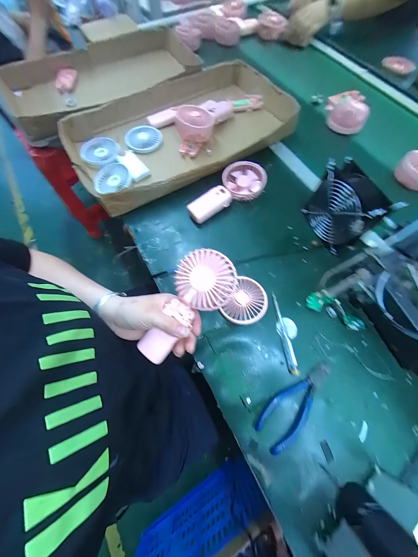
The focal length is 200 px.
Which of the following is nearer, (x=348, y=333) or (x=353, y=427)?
(x=353, y=427)

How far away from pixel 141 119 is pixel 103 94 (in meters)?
0.247

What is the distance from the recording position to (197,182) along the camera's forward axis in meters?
0.470

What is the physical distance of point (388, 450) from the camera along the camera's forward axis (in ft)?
0.952

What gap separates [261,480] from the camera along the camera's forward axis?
283mm

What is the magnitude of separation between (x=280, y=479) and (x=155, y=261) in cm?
40.2

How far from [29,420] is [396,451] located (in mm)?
454

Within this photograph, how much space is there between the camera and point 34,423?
169 millimetres

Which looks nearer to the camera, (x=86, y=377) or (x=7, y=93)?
(x=86, y=377)

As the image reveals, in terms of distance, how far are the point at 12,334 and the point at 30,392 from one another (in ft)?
0.181

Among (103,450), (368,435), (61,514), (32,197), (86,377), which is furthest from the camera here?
(32,197)

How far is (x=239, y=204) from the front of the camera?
1.483ft

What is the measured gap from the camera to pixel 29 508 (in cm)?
14.1

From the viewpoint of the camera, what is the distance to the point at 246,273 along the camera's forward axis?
0.403 meters

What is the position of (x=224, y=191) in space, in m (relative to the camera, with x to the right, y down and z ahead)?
(0.032, -0.183, 0.425)

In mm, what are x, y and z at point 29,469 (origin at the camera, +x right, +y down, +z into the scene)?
(-134, 142, 151)

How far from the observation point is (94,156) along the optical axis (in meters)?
0.486

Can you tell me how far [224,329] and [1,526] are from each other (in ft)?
0.939

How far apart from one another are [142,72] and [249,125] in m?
0.375

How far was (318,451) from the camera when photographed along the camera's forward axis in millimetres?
294

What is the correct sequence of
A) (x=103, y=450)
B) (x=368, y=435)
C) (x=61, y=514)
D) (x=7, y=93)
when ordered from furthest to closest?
1. (x=7, y=93)
2. (x=368, y=435)
3. (x=103, y=450)
4. (x=61, y=514)

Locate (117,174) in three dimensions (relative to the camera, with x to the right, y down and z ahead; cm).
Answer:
(-20.8, -23.9, 46.3)

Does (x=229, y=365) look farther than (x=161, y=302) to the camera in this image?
Yes
